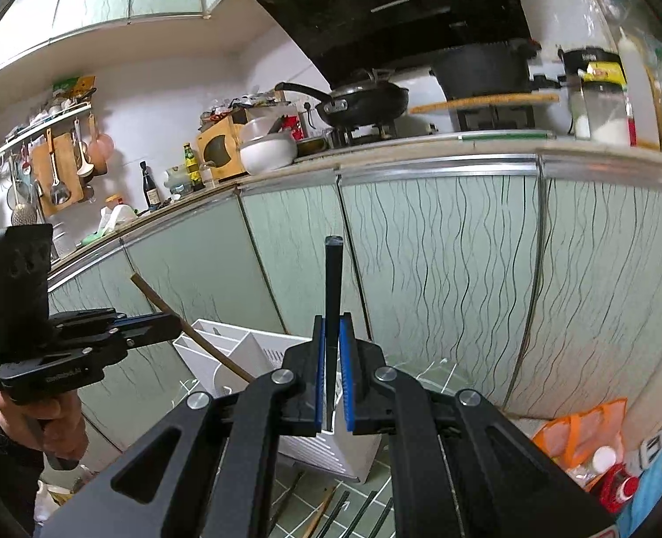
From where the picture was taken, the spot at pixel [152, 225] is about 689 millimetres away.
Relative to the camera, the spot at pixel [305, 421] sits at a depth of 66 millimetres.
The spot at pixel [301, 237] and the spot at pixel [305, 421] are 751 millimetres apart.
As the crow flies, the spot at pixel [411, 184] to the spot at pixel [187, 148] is 1231 millimetres.
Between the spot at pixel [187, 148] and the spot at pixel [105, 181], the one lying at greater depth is the spot at pixel [187, 148].
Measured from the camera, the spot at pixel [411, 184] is 510 millimetres away.
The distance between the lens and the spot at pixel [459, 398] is 69 millimetres.
